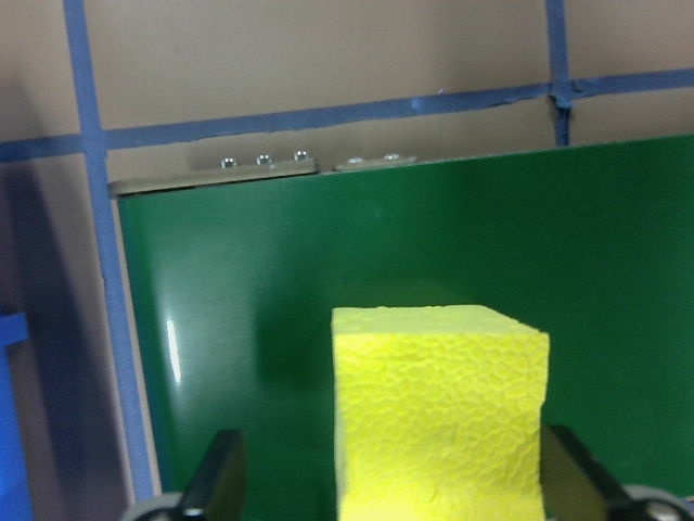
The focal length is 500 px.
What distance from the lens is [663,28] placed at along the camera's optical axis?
265mm

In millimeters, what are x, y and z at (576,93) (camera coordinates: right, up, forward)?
(119, 88, 265)

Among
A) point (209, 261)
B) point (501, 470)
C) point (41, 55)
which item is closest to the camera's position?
point (501, 470)

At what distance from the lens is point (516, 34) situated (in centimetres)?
26.1

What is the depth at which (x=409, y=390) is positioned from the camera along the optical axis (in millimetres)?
143

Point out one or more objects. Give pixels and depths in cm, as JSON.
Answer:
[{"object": "yellow block", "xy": [438, 411], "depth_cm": 14.2}]

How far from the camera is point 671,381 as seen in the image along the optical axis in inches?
8.05

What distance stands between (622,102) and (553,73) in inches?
1.61

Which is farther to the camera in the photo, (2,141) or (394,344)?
(2,141)

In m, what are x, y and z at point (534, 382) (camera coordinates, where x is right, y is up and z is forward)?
(0.051, -0.034, 0.141)

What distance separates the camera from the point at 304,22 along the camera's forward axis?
25.5 centimetres

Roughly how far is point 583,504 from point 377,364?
0.197ft

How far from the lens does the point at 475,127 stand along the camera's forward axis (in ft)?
0.863

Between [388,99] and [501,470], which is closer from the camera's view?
[501,470]

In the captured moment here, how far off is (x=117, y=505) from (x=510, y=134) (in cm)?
28.6

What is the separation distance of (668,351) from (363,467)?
0.141 meters

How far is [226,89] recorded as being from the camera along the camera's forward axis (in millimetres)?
255

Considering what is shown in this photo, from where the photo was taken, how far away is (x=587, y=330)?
0.201 metres
